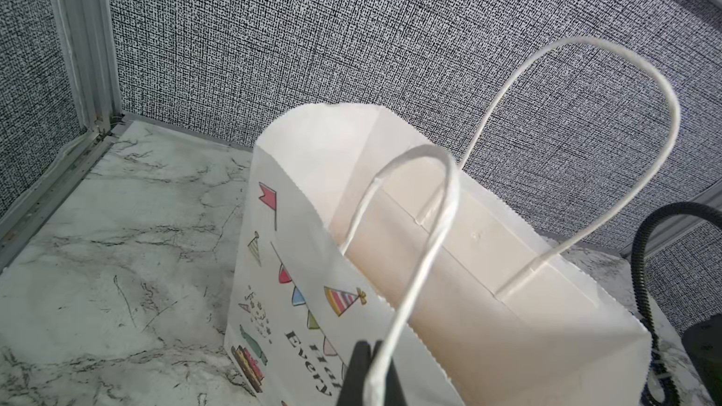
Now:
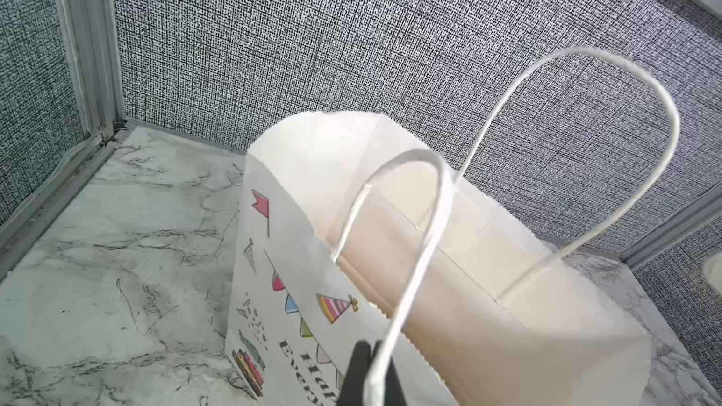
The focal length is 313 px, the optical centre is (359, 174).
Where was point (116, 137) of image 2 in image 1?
[113, 132]
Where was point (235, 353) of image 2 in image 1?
[234, 349]
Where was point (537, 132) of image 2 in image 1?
[539, 127]
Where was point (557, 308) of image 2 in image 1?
[560, 307]
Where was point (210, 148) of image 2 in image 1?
[209, 143]
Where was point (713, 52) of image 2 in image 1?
[719, 45]
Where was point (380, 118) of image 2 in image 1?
[382, 112]
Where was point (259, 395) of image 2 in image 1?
[258, 391]
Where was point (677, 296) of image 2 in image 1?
[678, 292]
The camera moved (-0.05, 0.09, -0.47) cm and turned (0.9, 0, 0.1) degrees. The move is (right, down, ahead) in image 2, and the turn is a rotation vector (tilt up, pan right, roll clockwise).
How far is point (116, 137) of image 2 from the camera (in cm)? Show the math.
Match in image 1: (113, 132)
Lens distortion: small
Corrected for the turn = (113, 132) rotated by (-0.9, 0, -0.1) degrees = (113, 137)
Shift in x = 113 - 116 = -3 px, too small to triangulate
Estimated depth ≈ 45.2 cm
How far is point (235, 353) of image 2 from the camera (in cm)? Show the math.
Match in image 1: (234, 349)
Lens distortion: small, but non-square pixels can throw off triangulation
Estimated depth ≈ 29.4 cm
